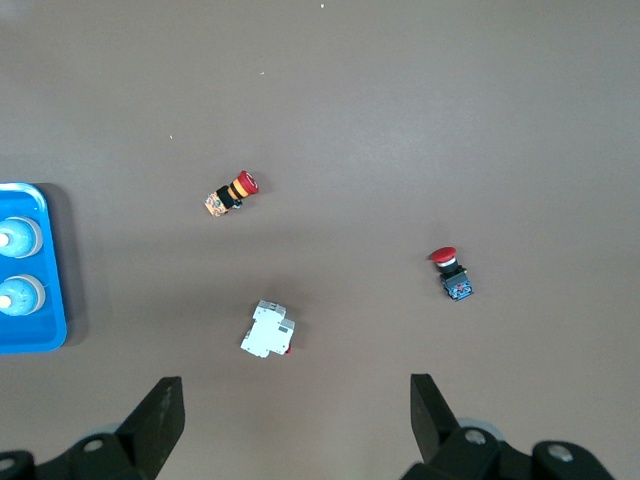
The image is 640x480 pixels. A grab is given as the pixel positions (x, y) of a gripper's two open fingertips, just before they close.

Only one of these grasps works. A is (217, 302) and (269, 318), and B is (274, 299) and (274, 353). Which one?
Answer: B

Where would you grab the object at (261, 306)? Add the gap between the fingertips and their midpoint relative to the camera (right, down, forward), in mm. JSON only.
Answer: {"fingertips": [[247, 318], [297, 338]], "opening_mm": 86, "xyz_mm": [-79, 138, 616]}

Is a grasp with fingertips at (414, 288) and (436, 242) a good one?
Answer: No

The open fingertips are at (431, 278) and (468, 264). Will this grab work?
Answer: Yes

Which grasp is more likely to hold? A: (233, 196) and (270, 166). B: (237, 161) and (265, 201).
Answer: B

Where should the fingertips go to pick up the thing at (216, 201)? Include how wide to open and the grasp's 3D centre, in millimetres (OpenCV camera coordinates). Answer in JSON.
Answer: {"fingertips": [[222, 179], [245, 211]], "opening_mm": 59, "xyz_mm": [-134, -69, 586]}

